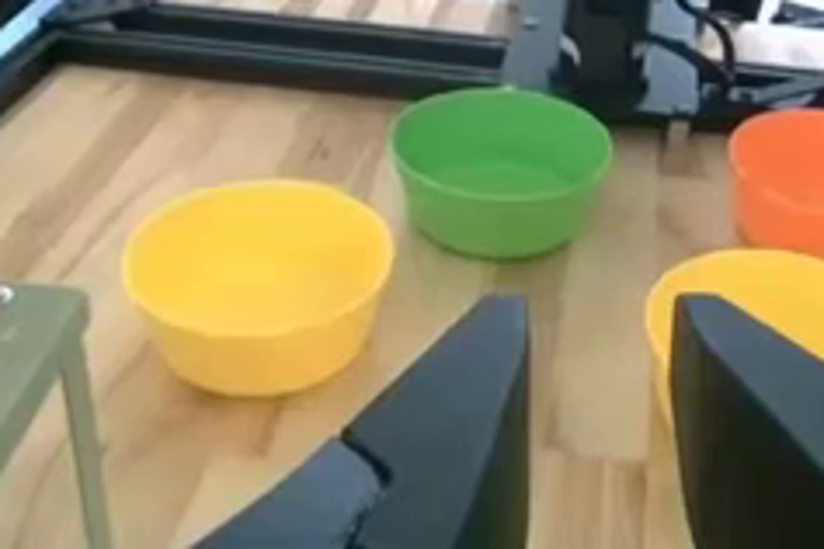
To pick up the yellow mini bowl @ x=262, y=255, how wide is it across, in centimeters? Around 11.2 cm, I'd say.
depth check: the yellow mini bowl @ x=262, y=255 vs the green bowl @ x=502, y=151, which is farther Looks like the green bowl.
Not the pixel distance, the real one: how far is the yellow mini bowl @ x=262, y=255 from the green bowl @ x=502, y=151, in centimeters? About 16.5 cm, straight-line.
